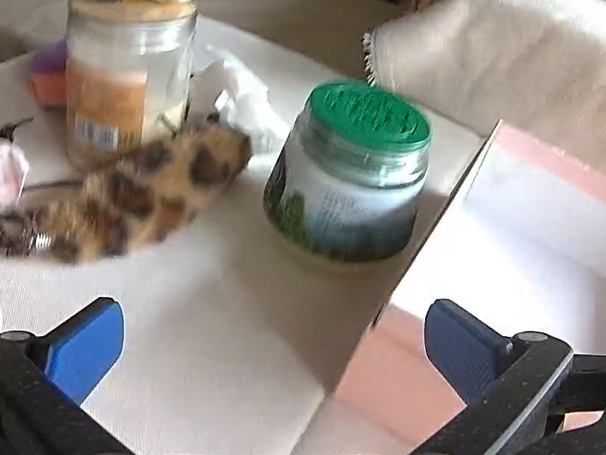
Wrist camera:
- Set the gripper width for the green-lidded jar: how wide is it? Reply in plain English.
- Just about 74 millimeters.
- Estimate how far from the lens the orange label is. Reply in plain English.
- Roughly 295 millimeters from the viewpoint.
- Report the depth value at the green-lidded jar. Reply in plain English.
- Roughly 264 millimeters from the viewpoint.
